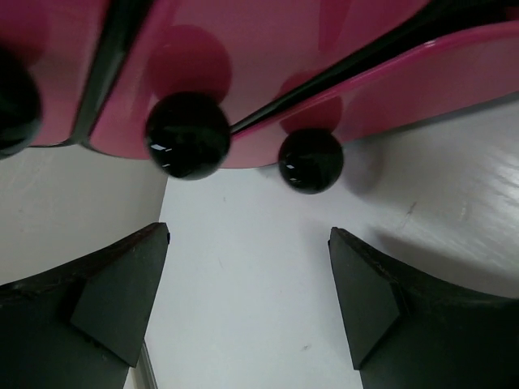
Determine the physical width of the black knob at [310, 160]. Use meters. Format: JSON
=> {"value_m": 0.03}
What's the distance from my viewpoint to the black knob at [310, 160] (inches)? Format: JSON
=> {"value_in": 6}
